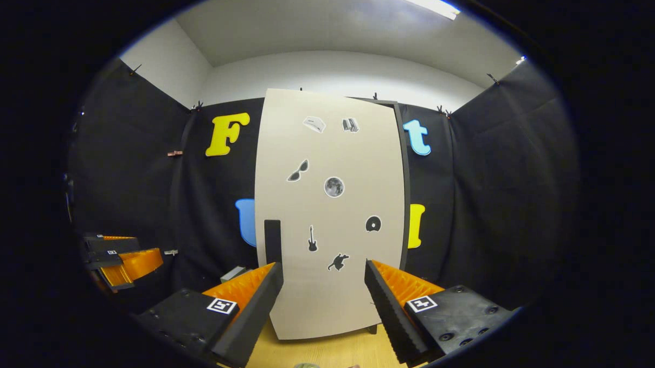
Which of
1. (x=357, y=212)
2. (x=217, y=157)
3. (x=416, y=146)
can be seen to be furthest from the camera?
(x=416, y=146)

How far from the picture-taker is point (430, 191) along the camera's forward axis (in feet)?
3.308

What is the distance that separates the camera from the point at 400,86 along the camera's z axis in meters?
1.133

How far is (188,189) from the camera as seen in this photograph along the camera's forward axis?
0.828 m

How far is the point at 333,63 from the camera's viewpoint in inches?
45.89

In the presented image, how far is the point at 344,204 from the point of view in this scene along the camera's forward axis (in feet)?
1.274

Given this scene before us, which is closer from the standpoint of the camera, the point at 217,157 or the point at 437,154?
the point at 217,157

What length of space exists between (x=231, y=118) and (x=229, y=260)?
1.024 meters

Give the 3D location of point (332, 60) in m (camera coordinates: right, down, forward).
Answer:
(0.055, -1.234, 1.171)

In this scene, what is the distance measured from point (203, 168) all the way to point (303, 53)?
1.407m

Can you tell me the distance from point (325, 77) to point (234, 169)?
1.040 m

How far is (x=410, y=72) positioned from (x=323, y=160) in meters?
1.554

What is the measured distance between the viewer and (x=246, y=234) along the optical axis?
0.874m

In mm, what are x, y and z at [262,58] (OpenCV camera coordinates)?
(-556, -1258, 1066)

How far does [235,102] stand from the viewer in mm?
974

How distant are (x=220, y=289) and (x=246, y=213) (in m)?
0.903

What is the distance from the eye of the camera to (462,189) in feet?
3.060

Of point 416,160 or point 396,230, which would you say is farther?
point 416,160

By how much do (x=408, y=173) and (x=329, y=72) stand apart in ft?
4.080

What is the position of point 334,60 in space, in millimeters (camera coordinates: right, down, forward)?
(78, -1223, 1169)

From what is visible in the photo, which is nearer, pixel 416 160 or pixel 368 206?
pixel 368 206

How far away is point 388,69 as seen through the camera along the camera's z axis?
1.152 m

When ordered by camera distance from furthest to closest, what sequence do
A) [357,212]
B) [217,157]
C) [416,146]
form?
[416,146], [217,157], [357,212]
